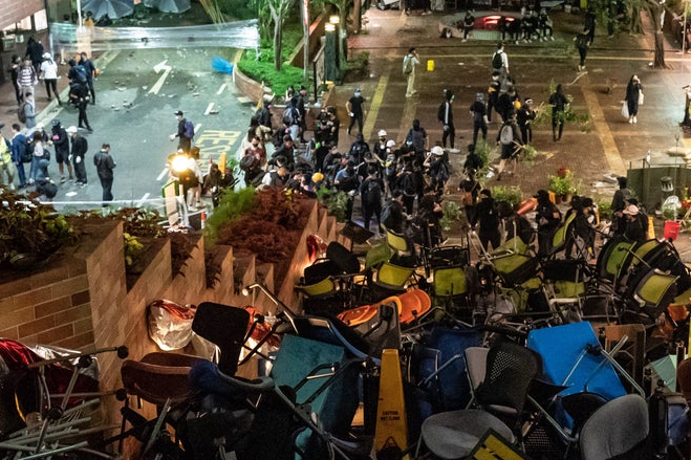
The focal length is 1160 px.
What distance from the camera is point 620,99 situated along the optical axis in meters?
30.0

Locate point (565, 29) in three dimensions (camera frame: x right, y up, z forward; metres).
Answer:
(7.49, 6.80, 38.87)

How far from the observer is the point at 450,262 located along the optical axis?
12.7 metres

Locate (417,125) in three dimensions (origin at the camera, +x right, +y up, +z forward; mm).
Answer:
(1460, 2115, 23281)

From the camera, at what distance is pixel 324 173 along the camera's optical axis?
2177 centimetres

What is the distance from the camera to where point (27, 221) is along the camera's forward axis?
30.3 ft

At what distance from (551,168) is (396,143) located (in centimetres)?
390

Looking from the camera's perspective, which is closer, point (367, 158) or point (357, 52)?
point (367, 158)

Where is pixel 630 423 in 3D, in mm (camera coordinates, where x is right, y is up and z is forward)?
(1638, -1111, 6689)

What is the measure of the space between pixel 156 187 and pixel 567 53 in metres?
16.3

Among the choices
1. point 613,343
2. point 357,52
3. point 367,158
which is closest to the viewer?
point 613,343

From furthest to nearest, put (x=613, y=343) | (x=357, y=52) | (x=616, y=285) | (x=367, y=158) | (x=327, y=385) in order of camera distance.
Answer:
1. (x=357, y=52)
2. (x=367, y=158)
3. (x=616, y=285)
4. (x=613, y=343)
5. (x=327, y=385)

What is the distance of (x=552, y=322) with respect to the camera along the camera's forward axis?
973 centimetres

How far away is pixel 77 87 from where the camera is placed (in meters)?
27.1

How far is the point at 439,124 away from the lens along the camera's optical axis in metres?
28.5

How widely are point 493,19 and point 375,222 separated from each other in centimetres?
2003

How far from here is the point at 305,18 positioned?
32.9 metres

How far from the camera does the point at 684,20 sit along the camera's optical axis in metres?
32.2

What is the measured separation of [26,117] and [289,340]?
21.7m

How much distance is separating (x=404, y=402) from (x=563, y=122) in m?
19.5

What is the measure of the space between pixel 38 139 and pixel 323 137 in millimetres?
5571

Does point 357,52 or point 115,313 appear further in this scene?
point 357,52

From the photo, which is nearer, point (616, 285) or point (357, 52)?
point (616, 285)
